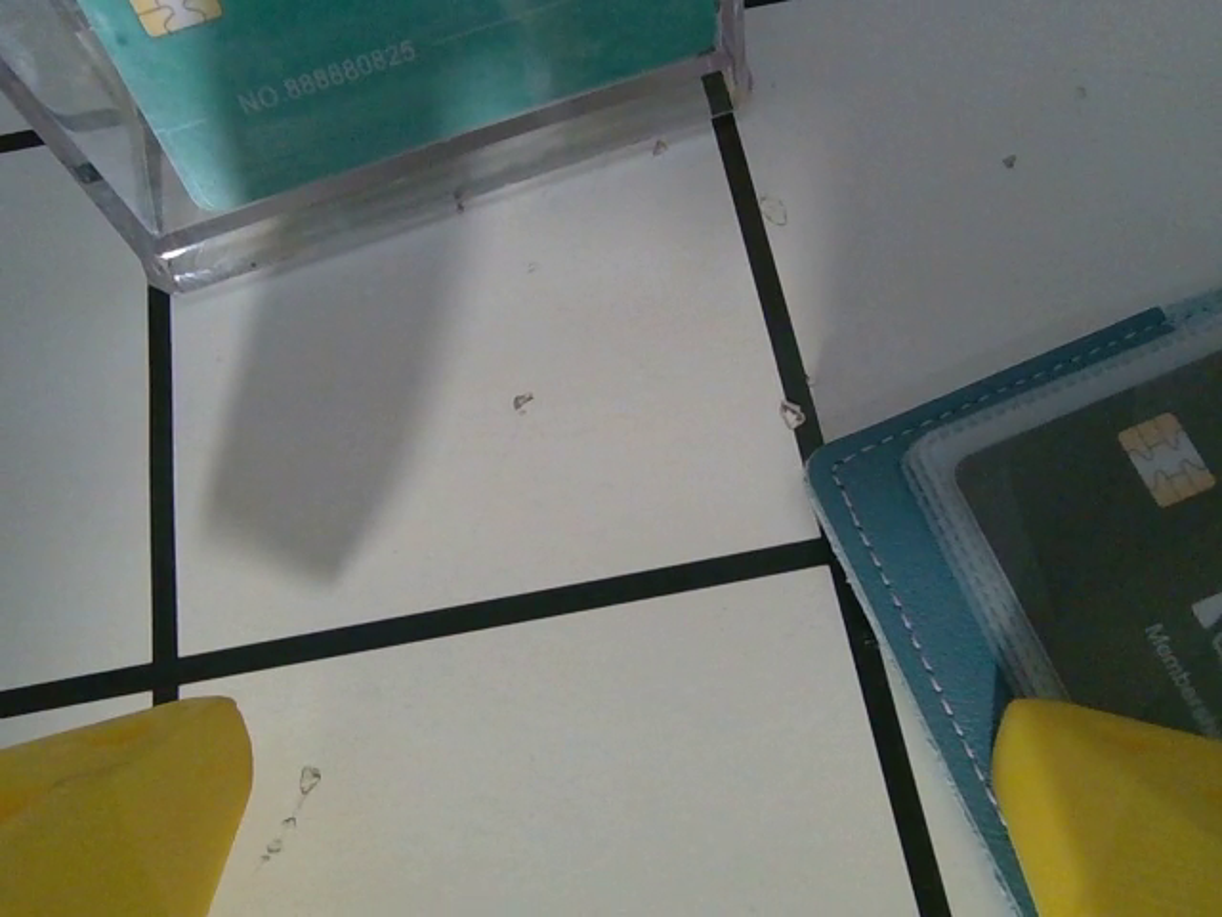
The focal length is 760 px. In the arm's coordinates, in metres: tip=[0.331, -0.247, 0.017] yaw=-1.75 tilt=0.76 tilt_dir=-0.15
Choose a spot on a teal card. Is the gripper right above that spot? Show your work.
Teal card: at (421, 58)
Where the gripper would land: (619, 733)
Gap right in the image ≈ -0.030 m
Gap up in the image ≈ 0.096 m
Image right, in the arm's axes = (cos(yaw), sin(yaw)) = (cos(-1.75), sin(-1.75)) = (-0.178, -0.984)
Image up, in the arm's axes = (-sin(yaw), cos(yaw)) = (0.984, -0.178)
Move = gap right × image right + gap up × image up = -0.030 × (-0.178, -0.984) + 0.096 × (0.984, -0.178) = (0.100, 0.012) m
New position = tip + move = (0.331, -0.247) + (0.100, 0.012) = (0.431, -0.235) m
Length of the move = √(0.100² + 0.012²) = 0.101 m
Lined up (within 0.02 m)? 0.101 ≥ 0.02, so no
